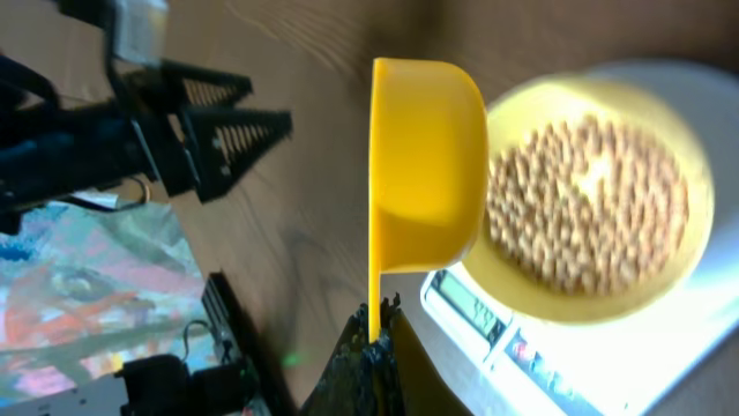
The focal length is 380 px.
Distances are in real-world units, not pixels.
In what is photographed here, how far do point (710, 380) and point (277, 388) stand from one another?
44.8cm

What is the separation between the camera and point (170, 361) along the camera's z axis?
0.456 meters

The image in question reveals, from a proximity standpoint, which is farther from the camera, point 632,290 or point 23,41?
point 23,41

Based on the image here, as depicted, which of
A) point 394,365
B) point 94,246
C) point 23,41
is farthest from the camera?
point 94,246

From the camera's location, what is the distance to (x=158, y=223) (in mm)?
943

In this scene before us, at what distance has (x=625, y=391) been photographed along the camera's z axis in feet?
0.668

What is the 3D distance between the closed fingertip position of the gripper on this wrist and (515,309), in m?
0.126

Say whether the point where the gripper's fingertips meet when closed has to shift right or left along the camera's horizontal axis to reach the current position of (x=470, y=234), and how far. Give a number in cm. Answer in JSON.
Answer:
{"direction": "right", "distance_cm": 2.6}

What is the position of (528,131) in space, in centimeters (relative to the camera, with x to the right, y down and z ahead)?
(9.4, -4.3, 21.6)

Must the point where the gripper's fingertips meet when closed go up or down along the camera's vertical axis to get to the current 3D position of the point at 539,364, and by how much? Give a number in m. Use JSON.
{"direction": "down", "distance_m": 0.067}

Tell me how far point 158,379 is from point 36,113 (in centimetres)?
32.7

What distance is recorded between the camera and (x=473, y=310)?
0.908 ft

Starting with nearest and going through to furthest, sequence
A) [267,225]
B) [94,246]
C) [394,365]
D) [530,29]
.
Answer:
1. [394,365]
2. [530,29]
3. [267,225]
4. [94,246]

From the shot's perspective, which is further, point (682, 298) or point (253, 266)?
point (253, 266)

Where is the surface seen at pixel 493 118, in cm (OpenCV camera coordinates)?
(7.1, -4.9, 20.7)

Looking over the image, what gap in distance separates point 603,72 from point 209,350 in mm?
584

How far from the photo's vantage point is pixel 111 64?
0.237 m

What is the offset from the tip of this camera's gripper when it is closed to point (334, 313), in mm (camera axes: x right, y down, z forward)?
(-35, 86, 326)

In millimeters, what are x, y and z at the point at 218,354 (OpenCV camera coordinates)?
(-216, 218, 548)

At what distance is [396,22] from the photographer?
38.4 cm

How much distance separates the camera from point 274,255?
0.526m

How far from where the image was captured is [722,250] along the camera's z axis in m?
0.168

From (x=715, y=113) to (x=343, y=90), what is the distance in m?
0.338

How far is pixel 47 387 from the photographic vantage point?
0.999 m

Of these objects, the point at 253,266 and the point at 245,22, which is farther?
the point at 245,22

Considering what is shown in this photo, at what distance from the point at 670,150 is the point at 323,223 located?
33.9 centimetres

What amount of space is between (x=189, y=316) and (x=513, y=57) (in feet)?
3.851
